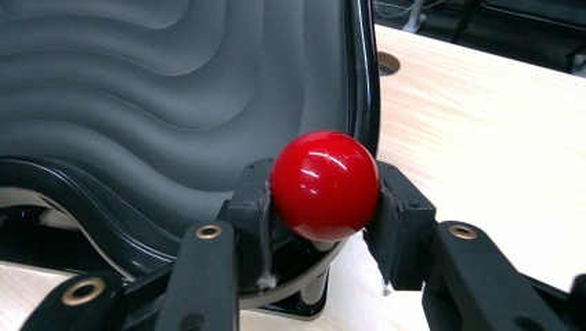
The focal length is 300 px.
How wide is the red ball where the fingers would close on it?
0.031 meters.
